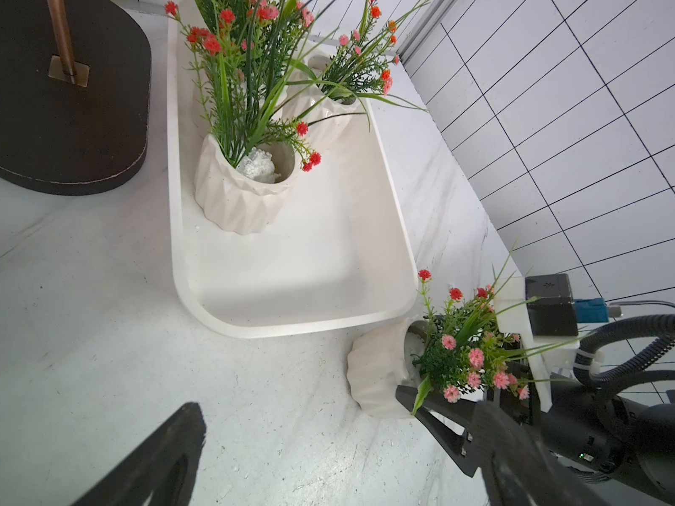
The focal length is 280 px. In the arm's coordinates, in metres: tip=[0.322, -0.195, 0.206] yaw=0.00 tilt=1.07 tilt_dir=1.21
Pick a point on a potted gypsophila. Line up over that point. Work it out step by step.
Potted gypsophila: at (348, 76)
Going straight down, the gripper lands at: (209, 415)
Error right in the image: about 0.068 m
Error up in the image: about 0.326 m
Image right, in the arm's axes = (cos(yaw), sin(yaw)) = (cos(0.00), sin(0.00)) = (1.000, 0.000)
Image up, in the arm's axes = (-sin(yaw), cos(yaw)) = (0.000, 1.000)
Move = error right * image right + error up * image up = 0.068 * (1.000, 0.000) + 0.326 * (0.000, 1.000) = (0.068, 0.326) m
New position = tip + move = (0.322, -0.195) + (0.068, 0.326) = (0.390, 0.131) m
Distance to move = sqrt(0.068^2 + 0.326^2) = 0.333 m
Already lined up (within 0.02 m)? 0.333 >= 0.02, so no
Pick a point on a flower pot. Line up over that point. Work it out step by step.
Flower pot: at (241, 203)
Going straight down, the gripper lands at: (209, 415)
Error right in the image: about -0.015 m (measured parallel to the ground, though from here the point appears right of the landing spot)
Error up in the image: about 0.160 m
Image right, in the arm's axes = (cos(yaw), sin(yaw)) = (cos(0.00), sin(0.00)) = (1.000, 0.000)
Image up, in the arm's axes = (-sin(yaw), cos(yaw)) = (0.000, 1.000)
Move = error right * image right + error up * image up = -0.015 * (1.000, 0.000) + 0.160 * (0.000, 1.000) = (-0.015, 0.160) m
New position = tip + move = (0.322, -0.195) + (-0.015, 0.160) = (0.307, -0.035) m
Distance to move = sqrt((-0.015)^2 + 0.160^2) = 0.161 m
Already lined up (within 0.02 m)? 0.161 >= 0.02, so no
